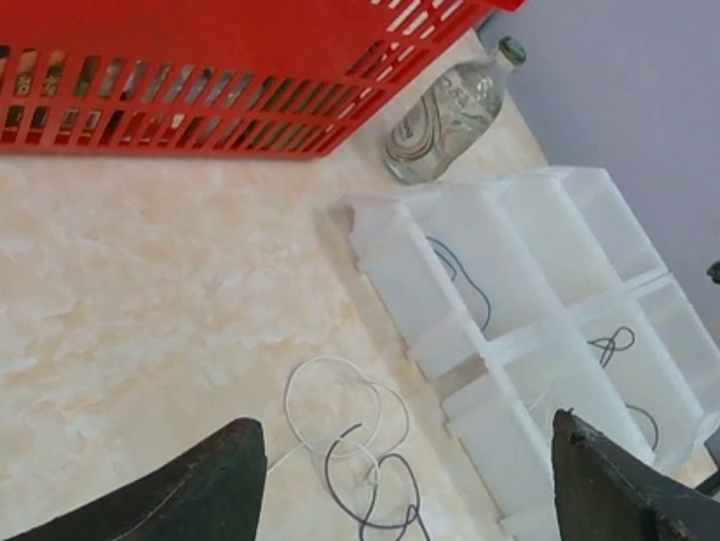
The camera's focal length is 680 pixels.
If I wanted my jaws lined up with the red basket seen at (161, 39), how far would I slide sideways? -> The left-right offset of the red basket seen at (161, 39) with respect to the end effector is 14.3 centimeters left.
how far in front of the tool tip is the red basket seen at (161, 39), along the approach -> Depth-wise, along the approach, the red basket seen at (161, 39) lies in front of the fingers by 30.5 centimeters.
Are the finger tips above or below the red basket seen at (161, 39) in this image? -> In the image, the finger tips are below the red basket seen at (161, 39).
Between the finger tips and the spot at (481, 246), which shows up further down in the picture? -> The finger tips are further down in the picture.
